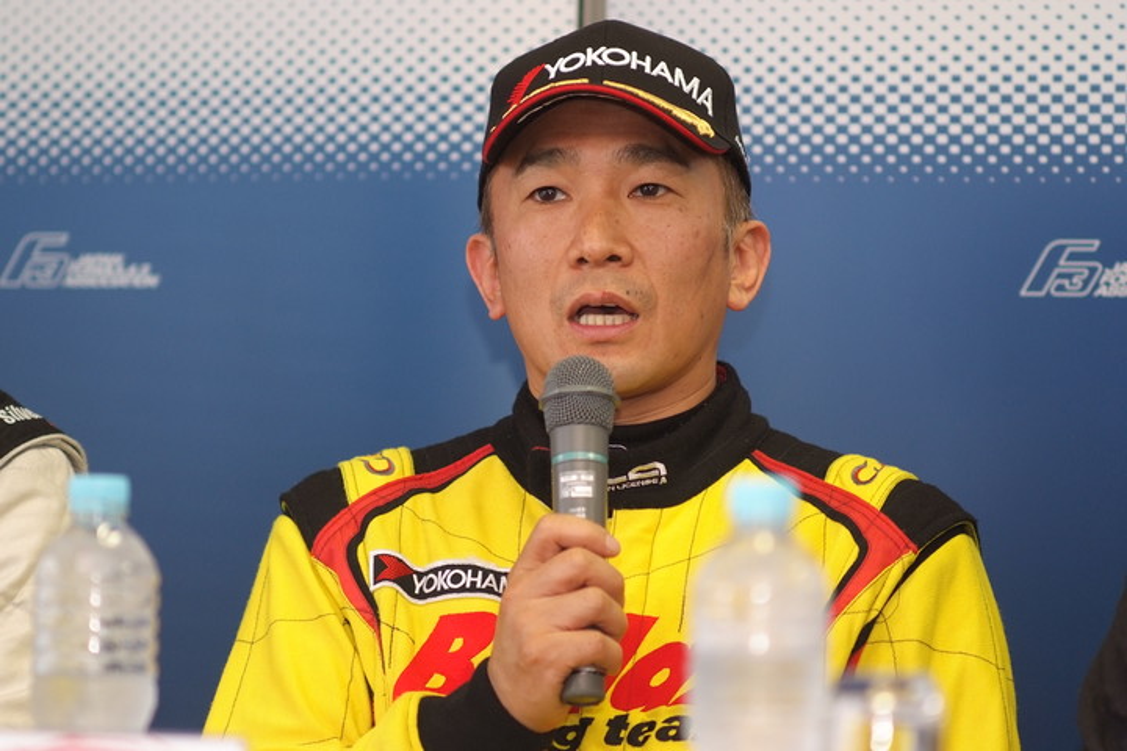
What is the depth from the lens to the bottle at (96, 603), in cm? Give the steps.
Edge pixels: (99, 473), (94, 733)
Actual size parallel to the image plane ~ 13.7 cm
Size in the image = sqrt((99 - 94)**2 + (733 - 473)**2) = 260 px
Focal length ~ 4950 px
Depth = focal length * actual size / size in the image = 4950 * 13.7 / 260 = 260.8 cm
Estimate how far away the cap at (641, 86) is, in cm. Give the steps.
Edge pixels: (480, 150), (745, 148)
Actual size parallel to the image plane ~ 16.9 cm
Size in the image = sqrt((745 - 480)**2 + (150 - 148)**2) = 265 px
Depth = focal length * actual size / size in the image = 4950 * 16.9 / 265 = 315.7 cm
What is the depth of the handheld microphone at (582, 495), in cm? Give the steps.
Edge pixels: (577, 356), (577, 707)
Actual size parallel to the image plane ~ 20.9 cm
Size in the image = 707 - 356 = 351 px
Depth = focal length * actual size / size in the image = 4950 * 20.9 / 351 = 294.7 cm
